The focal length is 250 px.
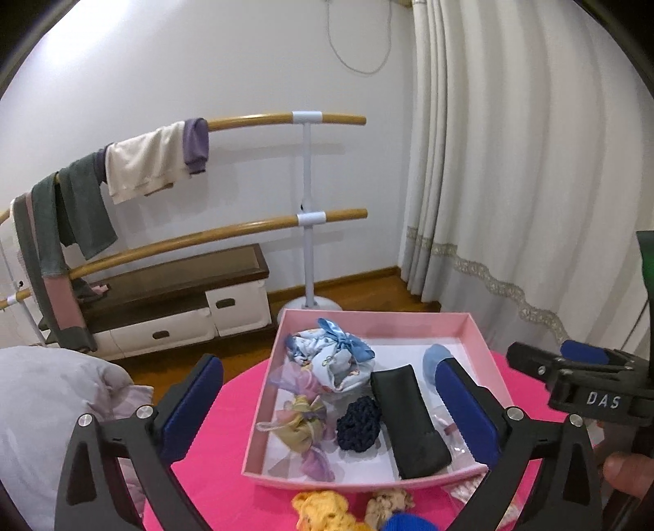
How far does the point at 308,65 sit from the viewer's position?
76.9 centimetres

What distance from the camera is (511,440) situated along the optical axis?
0.04 m

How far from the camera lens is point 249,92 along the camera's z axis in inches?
30.42

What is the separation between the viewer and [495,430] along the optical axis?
52 mm

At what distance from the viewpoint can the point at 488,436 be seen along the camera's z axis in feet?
0.18

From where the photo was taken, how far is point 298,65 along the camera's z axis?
0.76m

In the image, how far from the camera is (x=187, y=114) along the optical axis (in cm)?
73.9

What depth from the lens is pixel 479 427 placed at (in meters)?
0.06
